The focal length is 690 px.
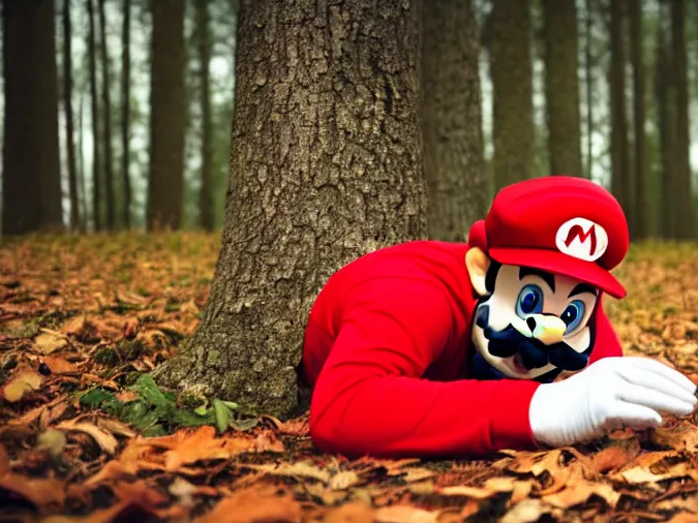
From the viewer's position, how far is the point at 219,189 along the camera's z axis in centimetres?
2294

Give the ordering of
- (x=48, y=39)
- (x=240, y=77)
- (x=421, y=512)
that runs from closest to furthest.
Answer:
(x=421, y=512) → (x=240, y=77) → (x=48, y=39)

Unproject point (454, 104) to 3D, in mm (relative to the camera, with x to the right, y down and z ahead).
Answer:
(919, -1365, 5967)

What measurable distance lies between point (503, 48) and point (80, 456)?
788cm

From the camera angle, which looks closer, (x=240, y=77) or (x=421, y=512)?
(x=421, y=512)

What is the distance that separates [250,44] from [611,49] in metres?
11.9

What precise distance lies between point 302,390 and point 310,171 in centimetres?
86

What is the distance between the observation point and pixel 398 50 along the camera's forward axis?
2.83 m

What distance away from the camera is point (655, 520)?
172 cm

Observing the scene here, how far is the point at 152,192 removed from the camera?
31.9 ft

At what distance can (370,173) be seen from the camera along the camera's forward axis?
2.77 m

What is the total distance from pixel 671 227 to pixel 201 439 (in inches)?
783

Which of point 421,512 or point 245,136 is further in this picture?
point 245,136

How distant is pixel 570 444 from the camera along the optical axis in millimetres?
2001

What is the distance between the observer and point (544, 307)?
2.03 m

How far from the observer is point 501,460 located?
2.03m

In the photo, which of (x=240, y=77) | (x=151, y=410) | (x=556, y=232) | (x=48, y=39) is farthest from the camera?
(x=48, y=39)

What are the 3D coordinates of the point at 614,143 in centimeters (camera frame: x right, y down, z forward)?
(508, -226, 1302)

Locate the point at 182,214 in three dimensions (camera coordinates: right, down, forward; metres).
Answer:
(-2.39, -0.68, 9.91)

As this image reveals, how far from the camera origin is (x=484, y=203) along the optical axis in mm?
6382

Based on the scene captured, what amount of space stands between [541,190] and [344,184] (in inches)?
36.3

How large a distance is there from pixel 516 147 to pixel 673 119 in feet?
38.7

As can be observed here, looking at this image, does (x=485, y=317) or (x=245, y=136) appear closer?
(x=485, y=317)
